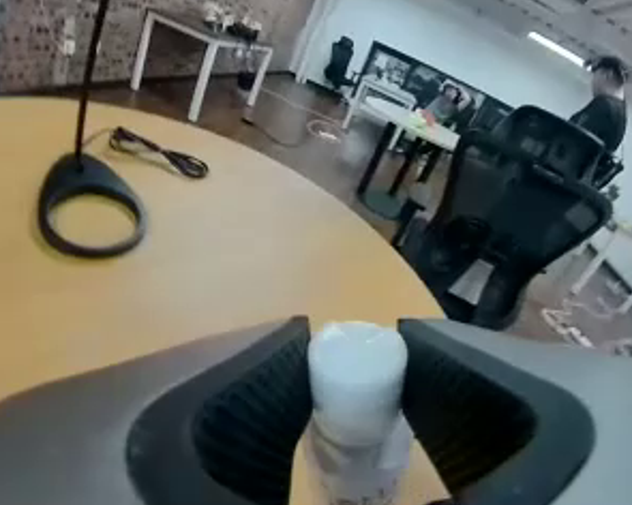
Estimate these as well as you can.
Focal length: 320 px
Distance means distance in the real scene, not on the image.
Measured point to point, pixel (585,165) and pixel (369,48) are 4.71 m apart.
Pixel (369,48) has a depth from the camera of 4.38 m.
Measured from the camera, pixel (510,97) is 4.17 m away.
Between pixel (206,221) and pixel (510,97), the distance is 5.43 m.
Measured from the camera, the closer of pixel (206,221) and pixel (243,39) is pixel (206,221).
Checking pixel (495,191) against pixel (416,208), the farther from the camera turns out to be pixel (416,208).
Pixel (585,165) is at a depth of 0.76 m.
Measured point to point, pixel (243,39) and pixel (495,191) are 2.56 m apart.
